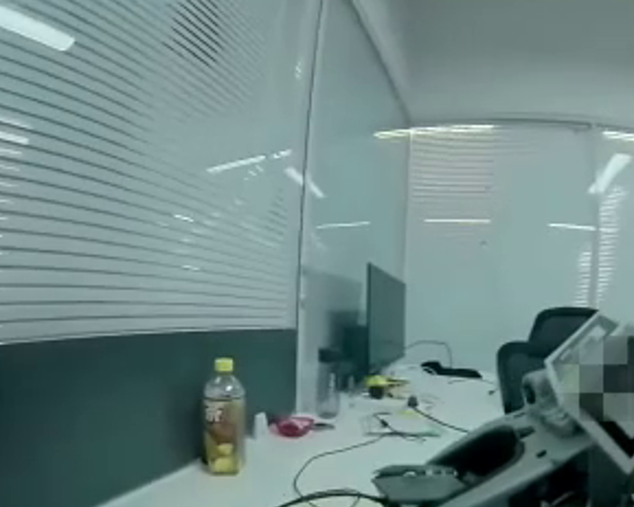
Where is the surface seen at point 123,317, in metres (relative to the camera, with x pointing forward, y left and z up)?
(0.498, 0.311, -0.084)

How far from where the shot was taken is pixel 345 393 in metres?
1.104

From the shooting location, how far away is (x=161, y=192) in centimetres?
59.5

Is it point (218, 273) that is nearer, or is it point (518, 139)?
point (218, 273)

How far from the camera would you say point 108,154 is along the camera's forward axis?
50.6 centimetres

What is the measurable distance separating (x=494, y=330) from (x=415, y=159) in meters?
1.262

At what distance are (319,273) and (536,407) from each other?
36.24 inches

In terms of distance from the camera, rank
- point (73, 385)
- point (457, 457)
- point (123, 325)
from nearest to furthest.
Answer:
1. point (457, 457)
2. point (73, 385)
3. point (123, 325)

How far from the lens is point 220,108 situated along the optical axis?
741 millimetres

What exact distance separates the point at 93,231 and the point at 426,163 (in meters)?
2.148

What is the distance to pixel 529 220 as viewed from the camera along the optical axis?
1.859m

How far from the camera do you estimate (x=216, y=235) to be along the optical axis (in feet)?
2.321

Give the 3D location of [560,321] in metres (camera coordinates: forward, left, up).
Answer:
(0.979, -0.859, -0.187)

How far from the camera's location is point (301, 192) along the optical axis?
1027 mm

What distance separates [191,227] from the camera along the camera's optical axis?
654 millimetres

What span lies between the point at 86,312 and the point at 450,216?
6.767 ft

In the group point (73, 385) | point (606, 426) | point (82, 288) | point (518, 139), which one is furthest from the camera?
point (518, 139)

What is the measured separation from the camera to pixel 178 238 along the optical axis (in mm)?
622

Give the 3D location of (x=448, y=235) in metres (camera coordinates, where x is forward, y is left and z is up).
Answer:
(2.078, -0.831, 0.142)

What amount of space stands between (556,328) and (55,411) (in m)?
1.354

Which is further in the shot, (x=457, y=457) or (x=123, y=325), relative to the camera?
(x=123, y=325)

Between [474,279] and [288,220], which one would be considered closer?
[288,220]

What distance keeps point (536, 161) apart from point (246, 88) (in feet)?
6.182
